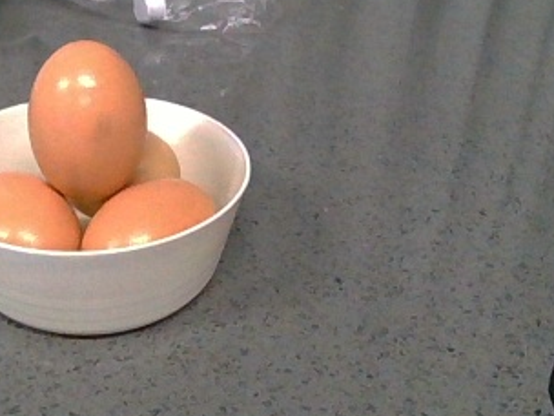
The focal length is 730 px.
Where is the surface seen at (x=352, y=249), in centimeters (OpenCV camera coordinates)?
(3.1, 1.7, 31.3)

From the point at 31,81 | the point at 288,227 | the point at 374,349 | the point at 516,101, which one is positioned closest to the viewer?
the point at 374,349

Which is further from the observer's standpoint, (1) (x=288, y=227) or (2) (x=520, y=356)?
(1) (x=288, y=227)

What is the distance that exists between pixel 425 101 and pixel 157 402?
29.2 cm

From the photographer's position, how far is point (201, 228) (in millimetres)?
234

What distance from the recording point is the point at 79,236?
255 mm

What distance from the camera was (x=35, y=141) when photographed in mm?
249

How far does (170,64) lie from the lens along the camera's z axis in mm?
480

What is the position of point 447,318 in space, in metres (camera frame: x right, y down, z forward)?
(0.062, 0.041, 0.279)

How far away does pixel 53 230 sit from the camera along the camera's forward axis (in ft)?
0.796

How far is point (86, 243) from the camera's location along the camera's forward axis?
245 millimetres

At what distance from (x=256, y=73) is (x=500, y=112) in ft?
0.496

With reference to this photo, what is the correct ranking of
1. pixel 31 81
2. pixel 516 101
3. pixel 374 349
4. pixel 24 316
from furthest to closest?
pixel 516 101, pixel 31 81, pixel 374 349, pixel 24 316

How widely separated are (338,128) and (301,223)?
10.4 cm

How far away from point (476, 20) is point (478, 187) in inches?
11.02

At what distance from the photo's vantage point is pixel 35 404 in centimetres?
22.2

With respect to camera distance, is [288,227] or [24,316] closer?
[24,316]

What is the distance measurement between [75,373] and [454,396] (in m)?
0.124

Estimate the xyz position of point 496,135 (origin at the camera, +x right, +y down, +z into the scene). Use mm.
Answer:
(121, -40, 421)

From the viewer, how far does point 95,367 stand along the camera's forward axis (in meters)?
0.239

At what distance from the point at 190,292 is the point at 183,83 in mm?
224

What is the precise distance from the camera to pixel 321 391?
0.240 metres

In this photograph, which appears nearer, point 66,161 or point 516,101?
point 66,161
